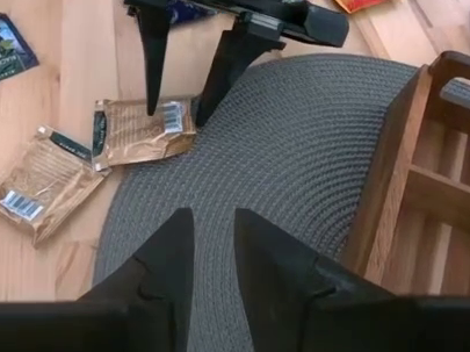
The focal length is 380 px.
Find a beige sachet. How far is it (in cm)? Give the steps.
Location: (51, 180)
Edges: (12, 220), (79, 145)
Size in the image = sqrt((79 - 12)^2 + (220 - 145)^2) = 101 px
Actual size: about 6.7 cm
Depth = focal length * actual size / size in the image = 380 * 6.7 / 101 = 25.2 cm
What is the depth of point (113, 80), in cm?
30.4
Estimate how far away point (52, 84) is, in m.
0.30
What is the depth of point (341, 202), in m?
0.26
